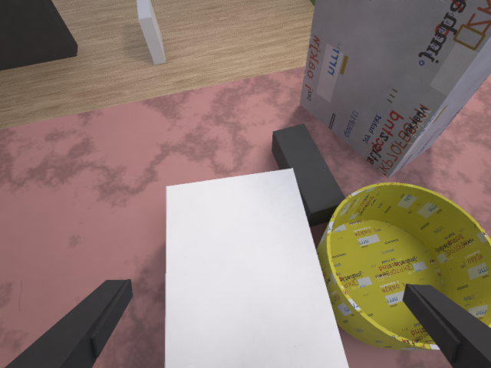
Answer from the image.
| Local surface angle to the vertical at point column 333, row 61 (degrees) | 0 degrees |
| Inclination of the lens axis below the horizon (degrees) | 58 degrees |
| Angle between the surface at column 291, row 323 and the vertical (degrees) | 90 degrees |
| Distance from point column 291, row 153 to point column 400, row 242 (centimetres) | 13.9 cm |
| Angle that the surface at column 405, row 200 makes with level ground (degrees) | 89 degrees |
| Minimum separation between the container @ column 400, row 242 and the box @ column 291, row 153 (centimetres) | 0.5 cm |
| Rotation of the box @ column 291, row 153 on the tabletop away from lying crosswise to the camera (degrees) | 74 degrees |
